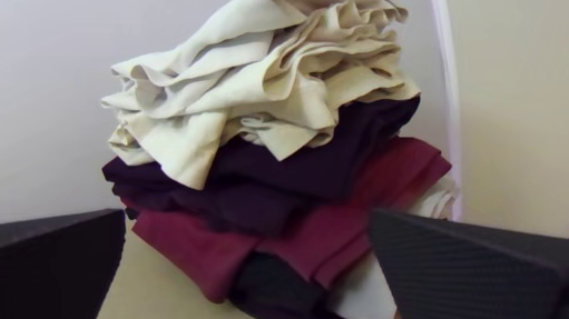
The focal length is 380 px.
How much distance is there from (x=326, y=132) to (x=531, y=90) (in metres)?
0.773

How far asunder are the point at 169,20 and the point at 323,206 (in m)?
0.435

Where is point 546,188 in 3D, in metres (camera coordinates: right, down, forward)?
(0.712, 0.096, 0.861)

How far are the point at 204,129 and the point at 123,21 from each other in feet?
1.259

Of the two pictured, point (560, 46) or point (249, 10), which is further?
point (560, 46)

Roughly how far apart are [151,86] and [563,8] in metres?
1.020

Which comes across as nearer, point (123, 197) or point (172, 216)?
point (172, 216)

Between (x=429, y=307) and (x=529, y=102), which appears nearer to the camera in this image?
(x=429, y=307)

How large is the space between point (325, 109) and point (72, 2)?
1.635 feet

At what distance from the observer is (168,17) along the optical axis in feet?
1.817

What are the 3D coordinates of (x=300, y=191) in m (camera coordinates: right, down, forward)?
(0.010, 0.022, 0.254)

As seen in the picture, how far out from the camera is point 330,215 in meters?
0.263

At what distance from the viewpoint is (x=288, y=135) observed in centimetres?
25.7

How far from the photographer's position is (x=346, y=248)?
0.252 m

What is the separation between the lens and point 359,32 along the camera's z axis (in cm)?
28.0

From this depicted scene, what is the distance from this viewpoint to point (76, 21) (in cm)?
51.5

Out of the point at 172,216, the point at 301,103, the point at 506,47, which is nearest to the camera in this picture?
the point at 301,103

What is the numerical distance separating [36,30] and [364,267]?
1.930 ft

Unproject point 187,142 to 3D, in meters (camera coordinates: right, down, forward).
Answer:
(-0.071, -0.012, 0.275)

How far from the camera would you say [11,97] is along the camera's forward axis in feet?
1.684

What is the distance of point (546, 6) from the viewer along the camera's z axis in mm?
730

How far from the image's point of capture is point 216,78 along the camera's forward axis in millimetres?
263

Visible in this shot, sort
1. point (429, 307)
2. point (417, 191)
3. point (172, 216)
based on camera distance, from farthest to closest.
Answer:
point (172, 216) > point (417, 191) > point (429, 307)
